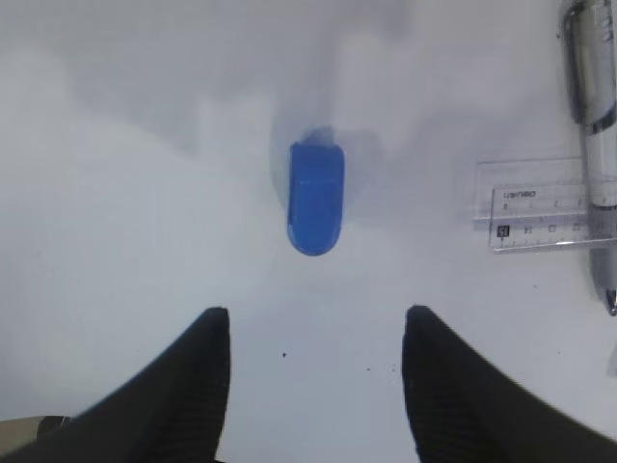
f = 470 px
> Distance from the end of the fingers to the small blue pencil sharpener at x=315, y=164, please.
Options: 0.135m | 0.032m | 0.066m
0.066m
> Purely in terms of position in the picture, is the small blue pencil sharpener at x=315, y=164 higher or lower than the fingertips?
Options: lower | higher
higher
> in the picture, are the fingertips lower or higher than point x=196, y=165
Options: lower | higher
lower
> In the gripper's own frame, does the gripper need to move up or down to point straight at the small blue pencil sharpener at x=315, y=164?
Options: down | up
up
